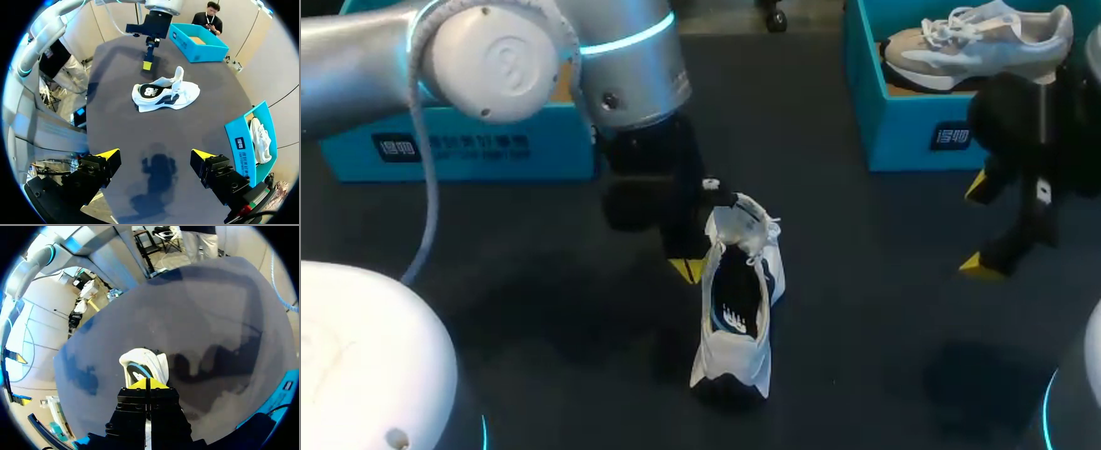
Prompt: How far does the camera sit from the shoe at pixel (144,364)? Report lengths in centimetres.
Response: 16.7 centimetres

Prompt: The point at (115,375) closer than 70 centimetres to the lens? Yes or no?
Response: yes

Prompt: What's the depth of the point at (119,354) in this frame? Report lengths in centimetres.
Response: 31.8 centimetres

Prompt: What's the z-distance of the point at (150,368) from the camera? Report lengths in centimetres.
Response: 16.6 centimetres

